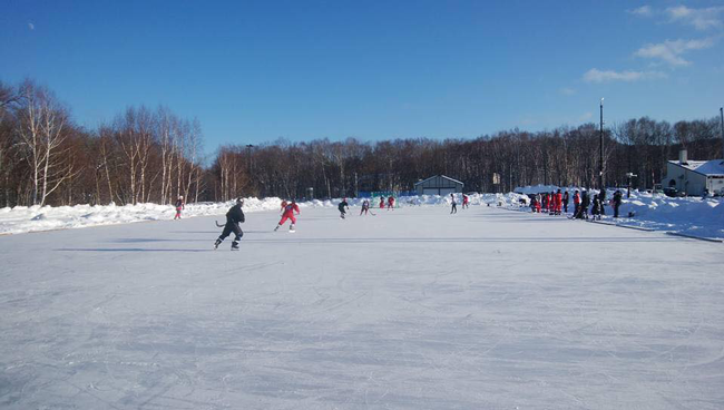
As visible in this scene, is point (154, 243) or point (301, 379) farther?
point (154, 243)

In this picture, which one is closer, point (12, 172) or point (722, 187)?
point (12, 172)

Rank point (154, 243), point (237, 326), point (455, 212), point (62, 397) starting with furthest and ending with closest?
point (455, 212) > point (154, 243) > point (237, 326) > point (62, 397)

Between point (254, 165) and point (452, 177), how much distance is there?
1459 inches

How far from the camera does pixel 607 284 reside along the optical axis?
17.3ft

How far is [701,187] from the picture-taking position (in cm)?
4303

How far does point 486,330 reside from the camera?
3.56 meters

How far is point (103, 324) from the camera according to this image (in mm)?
3893

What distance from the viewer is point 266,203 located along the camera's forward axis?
140 feet

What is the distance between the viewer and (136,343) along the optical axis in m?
3.36

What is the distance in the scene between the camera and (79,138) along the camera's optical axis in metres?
37.2

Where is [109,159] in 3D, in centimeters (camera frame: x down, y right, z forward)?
(-416, -2329, 3762)

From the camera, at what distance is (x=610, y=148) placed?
64125 mm

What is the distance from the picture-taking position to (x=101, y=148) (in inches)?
1409

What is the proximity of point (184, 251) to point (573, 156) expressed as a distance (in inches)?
2739

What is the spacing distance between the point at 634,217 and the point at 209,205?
1302 inches

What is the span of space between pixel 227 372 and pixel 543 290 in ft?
12.7

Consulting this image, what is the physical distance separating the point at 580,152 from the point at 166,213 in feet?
209

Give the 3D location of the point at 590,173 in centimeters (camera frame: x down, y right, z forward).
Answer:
(-497, 3582, 6378)

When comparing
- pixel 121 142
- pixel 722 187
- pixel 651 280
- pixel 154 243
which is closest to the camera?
pixel 651 280

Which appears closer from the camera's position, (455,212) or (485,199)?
(455,212)

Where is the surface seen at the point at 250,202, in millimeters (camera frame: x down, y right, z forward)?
(-288, -11595, 42219)

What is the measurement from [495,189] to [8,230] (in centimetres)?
6867
